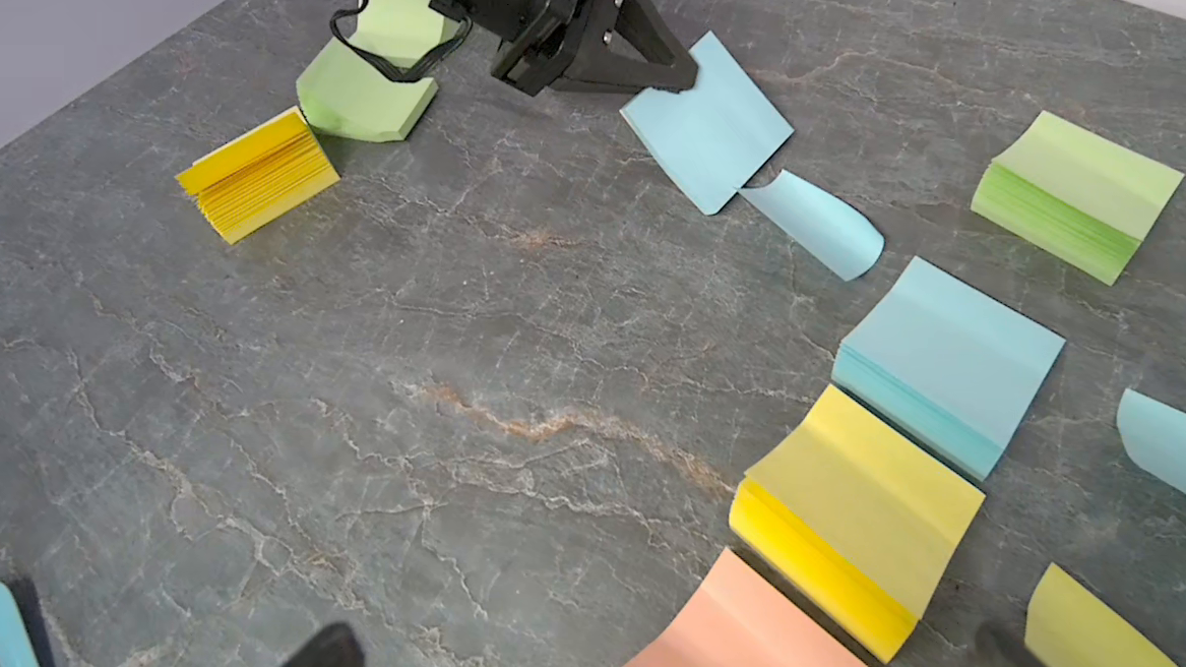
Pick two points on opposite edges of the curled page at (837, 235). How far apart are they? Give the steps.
True size ~ 7.5 cm
Edge pixels: (771, 182), (874, 265)
Apparent size = sqrt((874 - 771)**2 + (265 - 182)**2) = 132 px
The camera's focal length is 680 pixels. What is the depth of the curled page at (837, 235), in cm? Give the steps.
Depth = focal length * true size / apparent size = 680 * 7.5 / 132 = 38.6 cm
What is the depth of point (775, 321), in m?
0.354
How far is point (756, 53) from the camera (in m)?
0.471
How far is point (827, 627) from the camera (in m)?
0.275
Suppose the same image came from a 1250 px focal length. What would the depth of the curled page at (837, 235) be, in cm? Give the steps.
Depth = focal length * true size / apparent size = 1250 * 7.5 / 132 = 71.0 cm
